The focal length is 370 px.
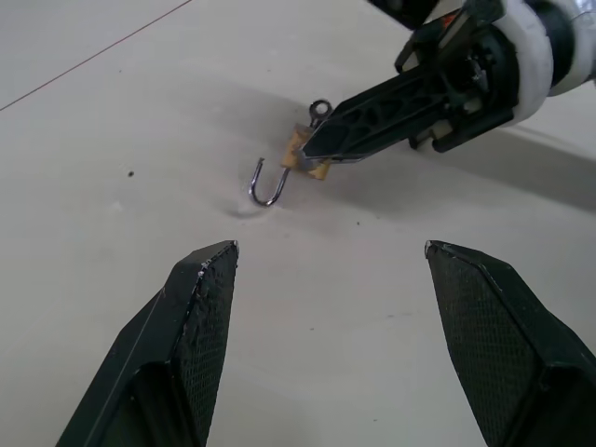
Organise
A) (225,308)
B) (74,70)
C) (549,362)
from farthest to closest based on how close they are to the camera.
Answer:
(74,70), (225,308), (549,362)

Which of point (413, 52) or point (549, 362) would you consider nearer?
point (549, 362)

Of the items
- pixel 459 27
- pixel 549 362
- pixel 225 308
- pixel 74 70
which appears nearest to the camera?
pixel 549 362

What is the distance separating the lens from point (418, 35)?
166 millimetres

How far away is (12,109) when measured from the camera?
21.9cm

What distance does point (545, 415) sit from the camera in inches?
2.34

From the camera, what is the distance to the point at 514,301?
0.067 m

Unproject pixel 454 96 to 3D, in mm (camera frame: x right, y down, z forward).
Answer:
(67, -54, 155)

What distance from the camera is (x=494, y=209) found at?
0.692 ft

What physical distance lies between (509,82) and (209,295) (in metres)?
0.149

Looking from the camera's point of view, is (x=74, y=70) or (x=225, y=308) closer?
(x=225, y=308)

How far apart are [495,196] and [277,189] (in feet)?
0.425

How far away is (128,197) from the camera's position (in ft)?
0.616

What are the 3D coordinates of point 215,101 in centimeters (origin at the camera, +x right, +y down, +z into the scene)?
(-5.4, -8.0, 23.9)

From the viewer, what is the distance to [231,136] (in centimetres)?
22.0

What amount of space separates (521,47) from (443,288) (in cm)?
11.2

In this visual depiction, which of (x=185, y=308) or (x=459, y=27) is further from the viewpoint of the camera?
(x=459, y=27)

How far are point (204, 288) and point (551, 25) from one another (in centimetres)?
17.6

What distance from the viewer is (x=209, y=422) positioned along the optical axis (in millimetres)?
70

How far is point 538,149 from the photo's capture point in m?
0.243

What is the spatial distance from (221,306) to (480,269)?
57 mm

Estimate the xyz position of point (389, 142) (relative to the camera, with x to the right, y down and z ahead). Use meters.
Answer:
(0.040, -0.036, 0.161)
